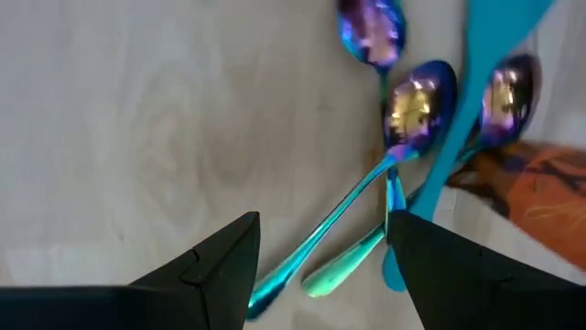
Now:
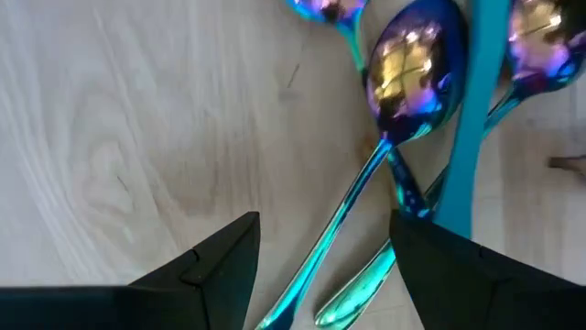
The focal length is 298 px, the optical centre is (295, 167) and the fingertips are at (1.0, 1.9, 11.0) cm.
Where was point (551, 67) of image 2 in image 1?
[503, 129]
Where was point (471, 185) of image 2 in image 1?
[436, 199]
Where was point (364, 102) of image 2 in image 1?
[380, 125]
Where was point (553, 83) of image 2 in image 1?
[502, 140]
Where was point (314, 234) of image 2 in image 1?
[313, 222]
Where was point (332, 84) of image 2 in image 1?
[356, 106]
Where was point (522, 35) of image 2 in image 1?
[489, 104]
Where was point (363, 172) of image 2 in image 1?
[368, 177]
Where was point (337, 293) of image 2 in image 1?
[320, 269]
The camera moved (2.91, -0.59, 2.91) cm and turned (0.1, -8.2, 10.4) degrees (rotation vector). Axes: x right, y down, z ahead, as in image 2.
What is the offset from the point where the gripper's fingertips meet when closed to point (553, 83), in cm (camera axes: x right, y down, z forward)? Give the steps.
Match in image 1: (502, 140)
Lens distortion: small
Without the rotation = (502, 140) rotated by (-0.1, 8.2, -10.4) degrees = (563, 92)
Disparity in x = 563 - 553 = 10 px
Pixels from centre = 563 - 295 = 268 px
Depth = (focal length * move right - pixels from centre * move ahead) / disparity = (298 * 2.91 - 268 * 2.91) / 10 = (867.18 - 779.88) / 10 = 87.3 / 10 = 8.7 cm
Right of the camera: about 7.7 cm
Down from the camera: about -2.5 cm
Offset = (right, down, depth) - fingertips = (7.7, -2.5, 8.7) - (1.0, 1.9, 11.0) = (6.7, -4.4, -2.3) cm
Would closing now pinch that exact spot? no
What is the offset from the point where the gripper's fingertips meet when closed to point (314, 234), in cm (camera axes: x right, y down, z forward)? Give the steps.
Match in image 1: (313, 222)
Lens distortion: small
Without the rotation = (313, 222) rotated by (-0.1, 8.2, -10.4) degrees = (366, 216)
Disparity in x = 366 - 314 = 52 px
Pixels from centre = 366 - 295 = 71 px
Depth = (focal length * move right - pixels from centre * move ahead) / disparity = (298 * 2.91 - 71 * 2.91) / 52 = (867.18 - 206.61) / 52 = 660.57 / 52 = 12.7 cm
Right of the camera = (x - centre x) * depth / focal length = (314 - 295) * 12.7 / 298 = 0.8 cm
Down from the camera = (y - centre y) * depth / focal length = (234 - 167) * 12.7 / 298 = 2.9 cm
Offset = (right, down, depth) - fingertips = (0.8, 2.9, 12.7) - (1.0, 1.9, 11.0) = (-0.2, 1.0, 1.7) cm
Would closing now pinch that exact spot? maybe
